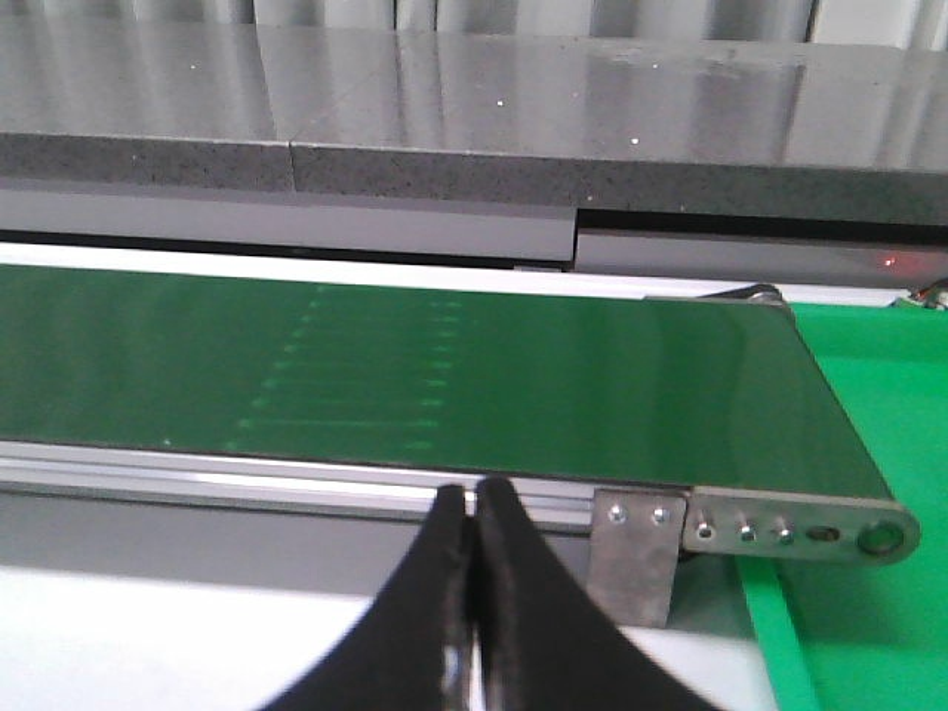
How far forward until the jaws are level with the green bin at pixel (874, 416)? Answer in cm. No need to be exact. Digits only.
28
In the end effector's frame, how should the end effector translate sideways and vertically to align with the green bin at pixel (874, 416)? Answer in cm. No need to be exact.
23 to the right / 12 down
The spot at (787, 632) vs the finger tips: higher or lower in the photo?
lower
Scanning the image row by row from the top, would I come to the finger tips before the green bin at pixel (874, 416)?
no
